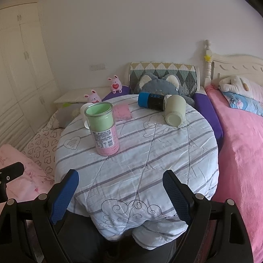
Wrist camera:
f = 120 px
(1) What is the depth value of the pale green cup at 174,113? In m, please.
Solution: 0.378 m
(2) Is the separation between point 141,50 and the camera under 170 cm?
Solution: yes
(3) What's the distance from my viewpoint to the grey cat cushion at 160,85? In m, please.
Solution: 1.001 m
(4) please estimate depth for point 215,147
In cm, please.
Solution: 32.1 cm
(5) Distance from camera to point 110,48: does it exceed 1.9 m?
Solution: no
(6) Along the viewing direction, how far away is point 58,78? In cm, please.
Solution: 174.4 cm
